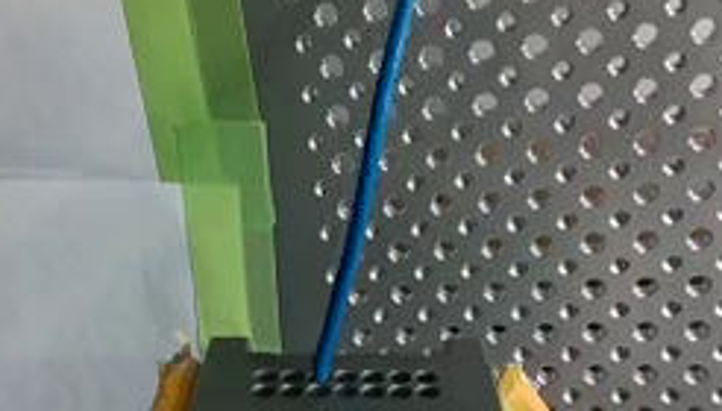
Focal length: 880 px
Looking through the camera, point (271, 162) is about 0.38 meters away.
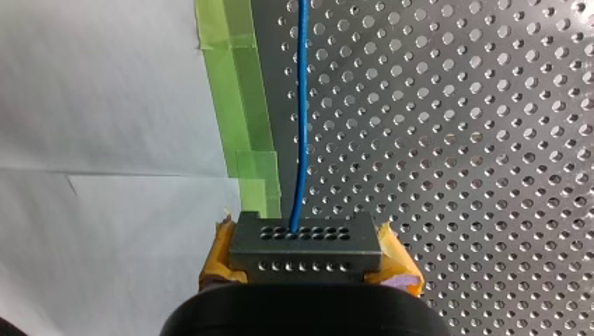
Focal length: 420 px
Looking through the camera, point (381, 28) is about 0.34 meters away.
